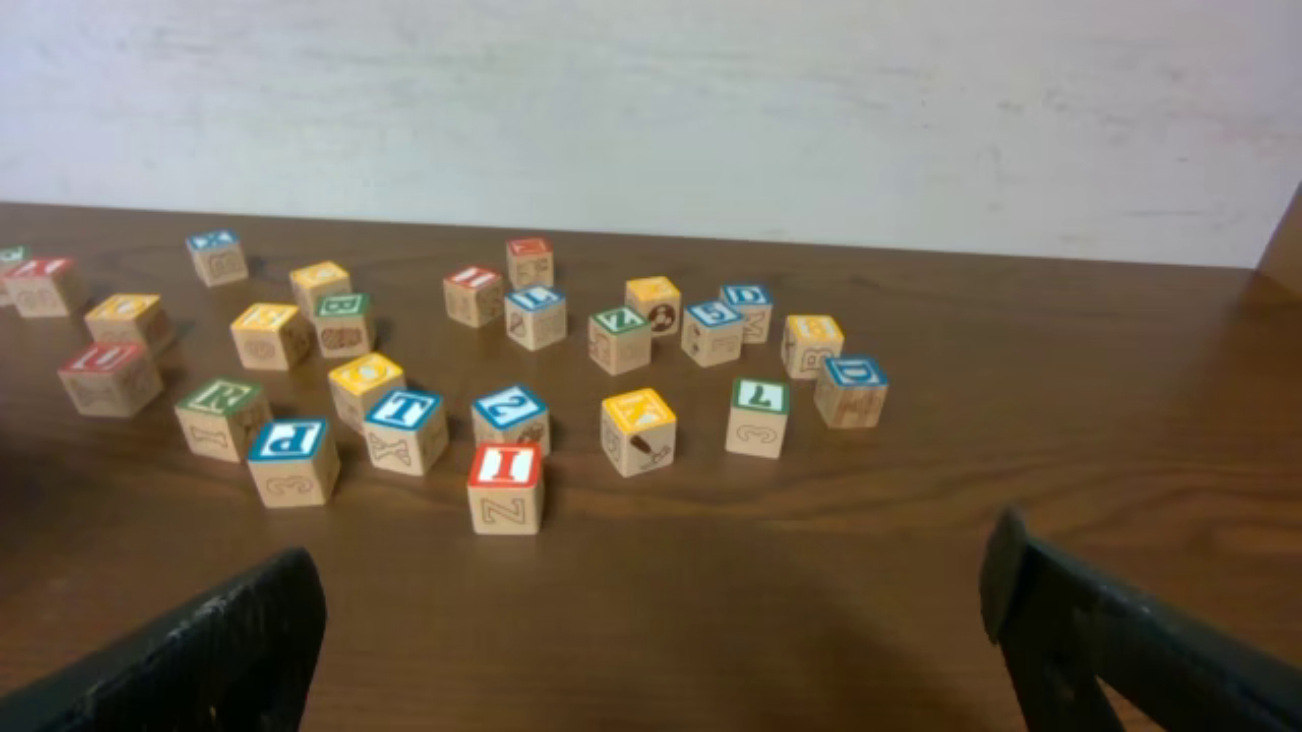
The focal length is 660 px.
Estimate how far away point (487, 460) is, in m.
0.300
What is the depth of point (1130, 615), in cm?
7.0
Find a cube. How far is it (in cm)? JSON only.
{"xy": [639, 423], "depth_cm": 32.8}
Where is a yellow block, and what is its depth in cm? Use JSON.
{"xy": [373, 369], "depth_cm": 35.7}
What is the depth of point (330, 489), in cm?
31.9
